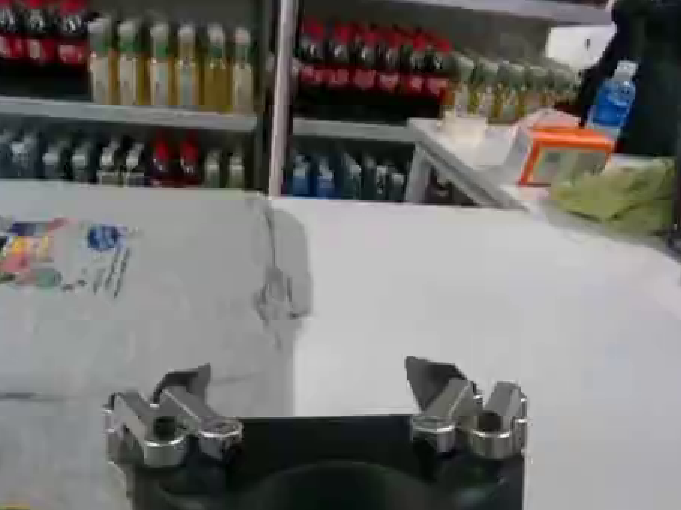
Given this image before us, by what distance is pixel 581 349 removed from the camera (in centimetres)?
45.8

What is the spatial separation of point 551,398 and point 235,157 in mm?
1249

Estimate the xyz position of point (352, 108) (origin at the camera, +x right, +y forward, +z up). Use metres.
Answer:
(0.030, 1.424, 0.414)

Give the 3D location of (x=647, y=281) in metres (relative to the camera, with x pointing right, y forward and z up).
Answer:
(0.359, 0.609, -0.032)

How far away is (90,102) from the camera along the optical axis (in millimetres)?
1249

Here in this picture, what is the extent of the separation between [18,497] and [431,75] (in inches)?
54.66

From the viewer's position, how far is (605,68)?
1249 mm

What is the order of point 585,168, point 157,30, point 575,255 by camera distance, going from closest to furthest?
1. point 575,255
2. point 585,168
3. point 157,30

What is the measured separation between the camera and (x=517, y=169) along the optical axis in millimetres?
903

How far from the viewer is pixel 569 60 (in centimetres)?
173.5

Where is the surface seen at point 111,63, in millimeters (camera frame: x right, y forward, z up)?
(-584, 1225, 488)

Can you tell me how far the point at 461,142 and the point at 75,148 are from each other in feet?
3.506

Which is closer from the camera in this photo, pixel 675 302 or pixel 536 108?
pixel 675 302

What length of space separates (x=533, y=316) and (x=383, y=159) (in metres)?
1.159

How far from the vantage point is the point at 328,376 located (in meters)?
0.371

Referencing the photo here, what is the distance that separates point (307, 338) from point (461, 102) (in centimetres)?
122.4

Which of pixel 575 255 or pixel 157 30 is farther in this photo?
pixel 157 30

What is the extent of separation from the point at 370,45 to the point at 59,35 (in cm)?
79.3

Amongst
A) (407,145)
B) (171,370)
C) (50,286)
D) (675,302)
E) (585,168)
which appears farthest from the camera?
(407,145)

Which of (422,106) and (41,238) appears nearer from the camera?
(41,238)

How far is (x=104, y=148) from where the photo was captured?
141.7 cm

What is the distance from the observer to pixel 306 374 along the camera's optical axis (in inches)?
14.53

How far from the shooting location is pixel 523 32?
1741 millimetres
